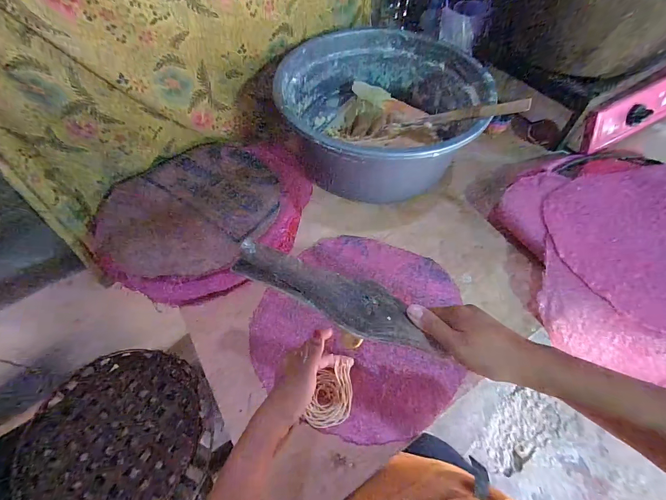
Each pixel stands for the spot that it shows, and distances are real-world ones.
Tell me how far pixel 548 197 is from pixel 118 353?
1.12 m

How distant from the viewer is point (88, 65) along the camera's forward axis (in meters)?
0.51

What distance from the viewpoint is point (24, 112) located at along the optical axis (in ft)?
1.71

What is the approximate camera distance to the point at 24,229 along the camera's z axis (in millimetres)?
831

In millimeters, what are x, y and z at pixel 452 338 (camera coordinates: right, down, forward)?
(122, 90, 321)

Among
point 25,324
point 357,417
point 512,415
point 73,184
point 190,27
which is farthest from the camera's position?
point 512,415

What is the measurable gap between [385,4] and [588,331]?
0.98 metres

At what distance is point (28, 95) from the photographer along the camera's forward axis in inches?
20.00

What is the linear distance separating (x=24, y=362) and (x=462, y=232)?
1.22m

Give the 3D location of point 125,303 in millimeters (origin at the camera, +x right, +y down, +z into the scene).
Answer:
(-713, 183, 1080)

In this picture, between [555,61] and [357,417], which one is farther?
[555,61]

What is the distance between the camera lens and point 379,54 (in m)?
0.76

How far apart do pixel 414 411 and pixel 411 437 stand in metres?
0.03

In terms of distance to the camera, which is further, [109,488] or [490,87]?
[109,488]

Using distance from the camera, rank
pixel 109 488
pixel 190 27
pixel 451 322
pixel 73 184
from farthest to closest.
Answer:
pixel 109 488, pixel 73 184, pixel 190 27, pixel 451 322

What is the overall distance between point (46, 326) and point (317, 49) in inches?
41.75

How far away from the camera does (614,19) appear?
22.43 inches

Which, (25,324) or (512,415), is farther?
(512,415)

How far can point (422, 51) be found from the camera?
73.2 centimetres

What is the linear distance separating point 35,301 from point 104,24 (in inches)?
30.58

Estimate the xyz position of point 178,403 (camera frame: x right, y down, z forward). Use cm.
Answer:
(-38.7, 38.6, 78.9)

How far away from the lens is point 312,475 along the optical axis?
412 millimetres

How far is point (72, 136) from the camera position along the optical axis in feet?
1.92
